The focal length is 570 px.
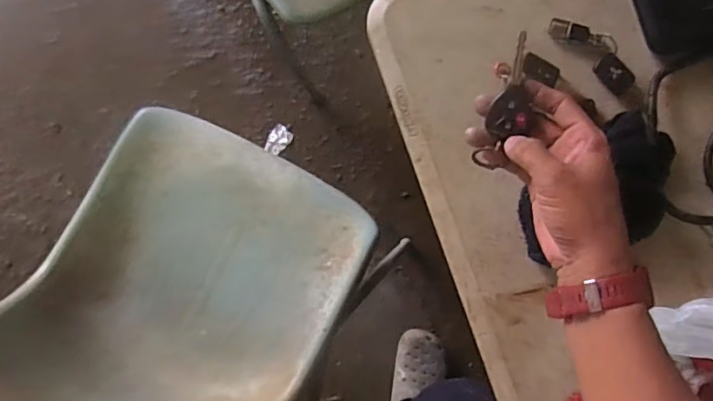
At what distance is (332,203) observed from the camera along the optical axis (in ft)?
3.19

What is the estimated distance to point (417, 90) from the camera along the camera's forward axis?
0.66 metres

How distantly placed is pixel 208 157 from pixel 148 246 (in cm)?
17.2

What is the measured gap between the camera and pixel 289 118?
56.75 inches

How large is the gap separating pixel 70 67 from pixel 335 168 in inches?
25.03

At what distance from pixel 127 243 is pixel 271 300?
9.48 inches

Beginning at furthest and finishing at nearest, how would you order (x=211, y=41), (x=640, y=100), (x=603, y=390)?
(x=211, y=41) → (x=640, y=100) → (x=603, y=390)

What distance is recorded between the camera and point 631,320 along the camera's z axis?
0.38m

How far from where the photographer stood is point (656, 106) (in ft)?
2.04

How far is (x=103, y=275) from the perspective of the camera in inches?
38.40

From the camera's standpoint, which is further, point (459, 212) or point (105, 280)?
point (105, 280)

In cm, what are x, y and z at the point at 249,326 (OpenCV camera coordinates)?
(-16.5, 20.6, 97.8)

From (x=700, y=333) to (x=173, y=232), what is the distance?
80.0cm

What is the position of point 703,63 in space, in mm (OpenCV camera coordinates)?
(409, -163, 612)

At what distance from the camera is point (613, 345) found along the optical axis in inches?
14.81

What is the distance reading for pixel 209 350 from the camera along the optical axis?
949 mm

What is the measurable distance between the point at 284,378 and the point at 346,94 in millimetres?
751

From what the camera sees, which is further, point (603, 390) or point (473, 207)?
point (473, 207)

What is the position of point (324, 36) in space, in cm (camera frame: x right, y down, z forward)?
(-6.3, -39.1, 140.0)

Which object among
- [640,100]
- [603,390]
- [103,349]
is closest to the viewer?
[603,390]

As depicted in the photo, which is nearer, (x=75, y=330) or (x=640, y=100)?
(x=640, y=100)

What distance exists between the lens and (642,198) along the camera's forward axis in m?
0.61

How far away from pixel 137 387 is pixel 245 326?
0.567 ft
